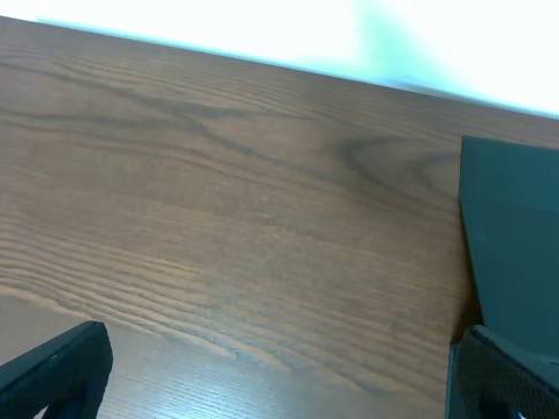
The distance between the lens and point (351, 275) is 412 millimetres.
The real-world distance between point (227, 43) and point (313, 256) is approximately 323 millimetres.
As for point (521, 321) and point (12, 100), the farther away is point (12, 100).
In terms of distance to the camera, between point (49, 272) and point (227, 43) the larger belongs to point (227, 43).
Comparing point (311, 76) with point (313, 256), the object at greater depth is point (311, 76).
